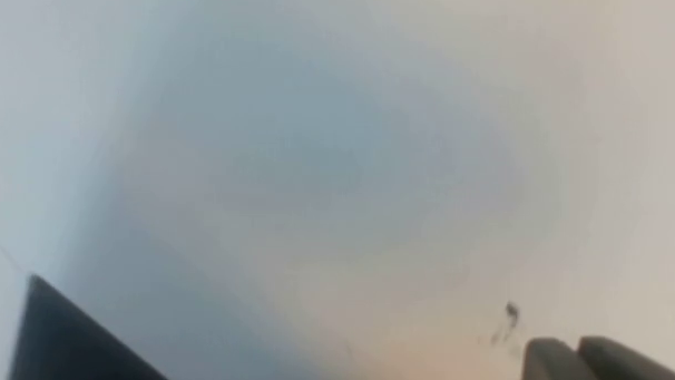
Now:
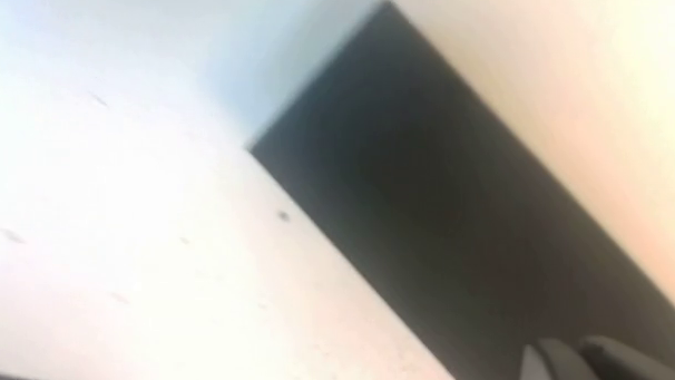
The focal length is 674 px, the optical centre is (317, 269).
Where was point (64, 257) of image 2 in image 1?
out of view
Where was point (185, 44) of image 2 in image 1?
out of view
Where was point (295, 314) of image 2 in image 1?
out of view
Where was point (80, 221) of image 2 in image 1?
out of view
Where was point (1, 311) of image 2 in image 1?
out of view
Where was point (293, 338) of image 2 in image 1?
out of view
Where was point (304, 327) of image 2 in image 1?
out of view
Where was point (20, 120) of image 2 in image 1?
out of view
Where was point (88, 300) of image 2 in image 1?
out of view
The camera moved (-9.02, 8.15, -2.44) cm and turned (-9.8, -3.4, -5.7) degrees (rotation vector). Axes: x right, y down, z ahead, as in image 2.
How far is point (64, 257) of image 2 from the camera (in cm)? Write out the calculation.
Match in image 1: out of view, so can't triangulate
Estimated depth: about 31.4 cm
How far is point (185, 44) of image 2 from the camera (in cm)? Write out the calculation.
Match in image 1: out of view, so can't triangulate
Estimated depth: about 27.7 cm
